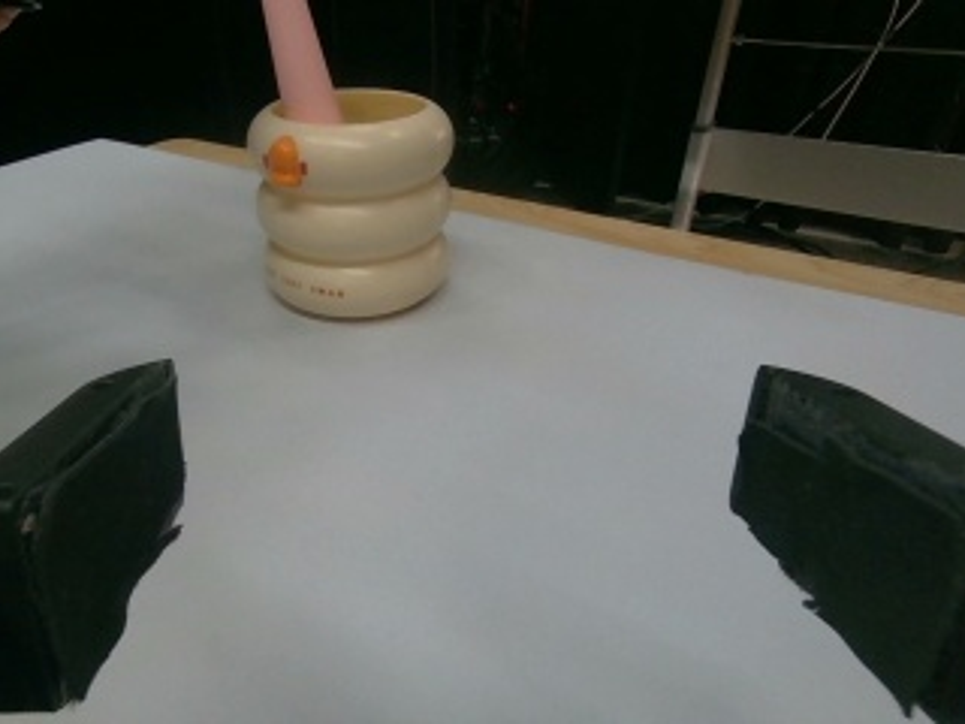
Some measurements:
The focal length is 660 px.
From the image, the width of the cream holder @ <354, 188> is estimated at 95 mm.
